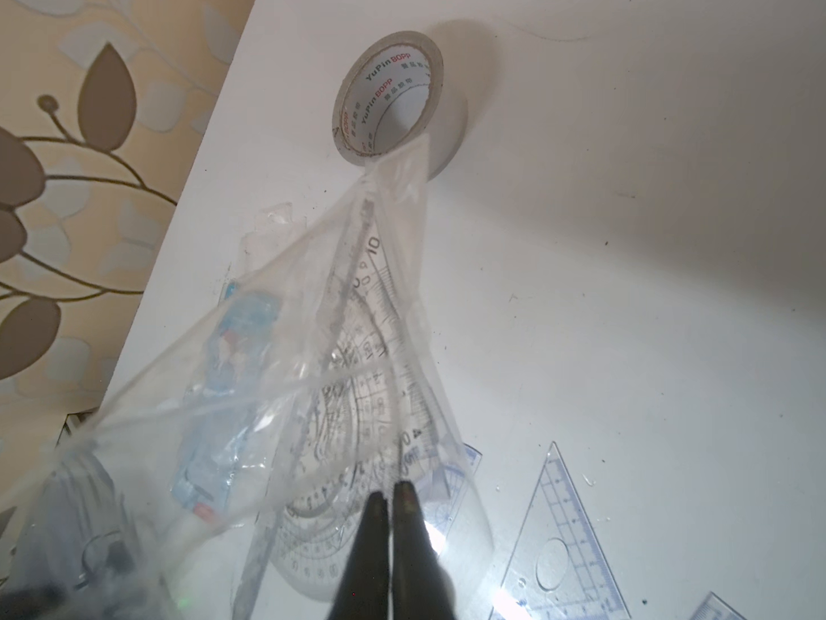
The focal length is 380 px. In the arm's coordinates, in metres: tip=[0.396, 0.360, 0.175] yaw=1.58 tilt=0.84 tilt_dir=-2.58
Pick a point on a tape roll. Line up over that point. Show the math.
Tape roll: pixel (398, 100)
Where the gripper would land: (522, 440)
Error right in the image ≈ -0.083 m
Error up in the image ≈ 0.255 m
Image right, in the arm's axes = (cos(yaw), sin(yaw)) = (cos(1.58), sin(1.58)) = (-0.009, 1.000)
Image up, in the arm's axes = (-sin(yaw), cos(yaw)) = (-1.000, -0.009)
Move = error right × image right + error up × image up = -0.083 × (-0.009, 1.000) + 0.255 × (-1.000, -0.009) = (-0.254, -0.085) m
Goal = tip + move = (0.396, 0.360) + (-0.254, -0.085) = (0.142, 0.275) m
Distance to move = √((-0.254)² + (-0.085)²) = 0.268 m
Lined up before moving (within 0.02 m)? 0.268 ≥ 0.02, so no
